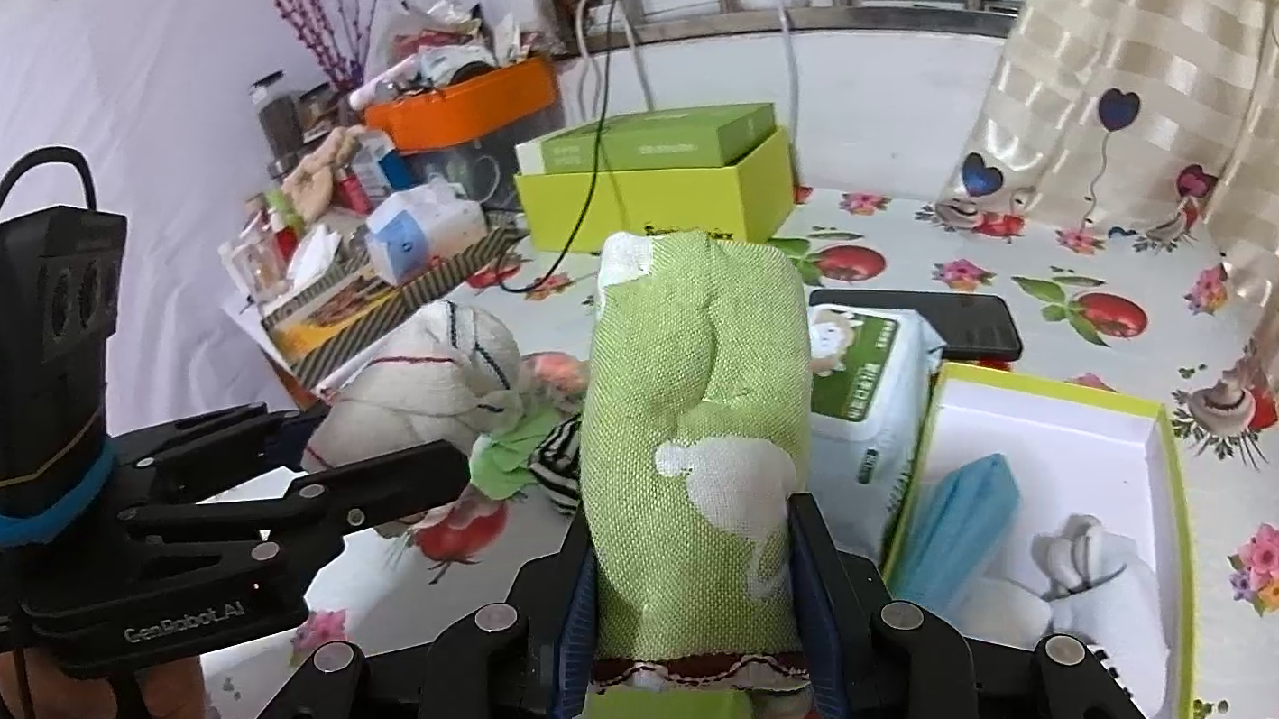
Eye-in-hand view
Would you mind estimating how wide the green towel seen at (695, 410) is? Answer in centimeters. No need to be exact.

~5cm

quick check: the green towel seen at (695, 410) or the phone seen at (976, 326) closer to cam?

the green towel

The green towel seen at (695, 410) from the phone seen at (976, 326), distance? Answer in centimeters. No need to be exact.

~33cm

